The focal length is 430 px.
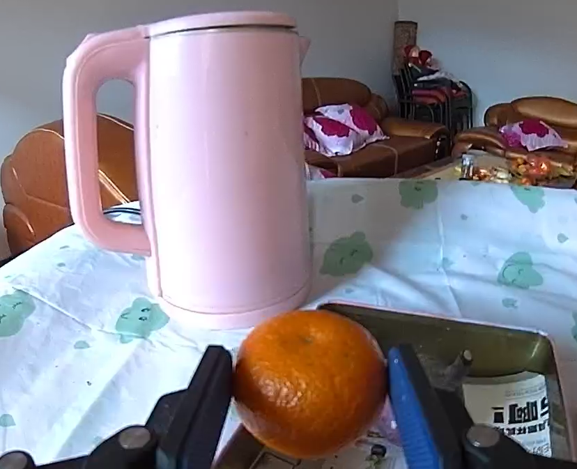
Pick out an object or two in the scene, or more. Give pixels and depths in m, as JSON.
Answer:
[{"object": "tall pink kettle", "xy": [224, 167], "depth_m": 0.284}, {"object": "orange mandarin", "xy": [309, 382], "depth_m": 0.106}]

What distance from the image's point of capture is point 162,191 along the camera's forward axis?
0.961 feet

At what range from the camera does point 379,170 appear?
104.98 inches

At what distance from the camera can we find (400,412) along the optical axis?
0.099 meters

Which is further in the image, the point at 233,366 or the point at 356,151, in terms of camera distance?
the point at 356,151

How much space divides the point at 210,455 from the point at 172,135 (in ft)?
0.759

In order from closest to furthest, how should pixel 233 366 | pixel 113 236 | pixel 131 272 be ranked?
pixel 233 366 → pixel 113 236 → pixel 131 272

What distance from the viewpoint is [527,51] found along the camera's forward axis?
349.8 cm

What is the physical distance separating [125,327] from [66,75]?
194 mm

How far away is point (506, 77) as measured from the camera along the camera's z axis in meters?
3.723

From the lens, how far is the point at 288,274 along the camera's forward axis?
0.333 m

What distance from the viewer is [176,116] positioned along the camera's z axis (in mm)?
271

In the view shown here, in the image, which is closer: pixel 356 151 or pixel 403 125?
pixel 356 151

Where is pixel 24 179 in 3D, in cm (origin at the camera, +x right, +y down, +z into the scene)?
(-107.1, -22.8, 147.7)

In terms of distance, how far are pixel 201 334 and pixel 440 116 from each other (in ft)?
13.043

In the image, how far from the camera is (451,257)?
1.306 ft

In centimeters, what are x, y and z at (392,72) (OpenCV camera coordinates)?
(112.7, -178.5, 435.4)

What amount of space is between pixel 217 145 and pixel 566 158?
11.119ft
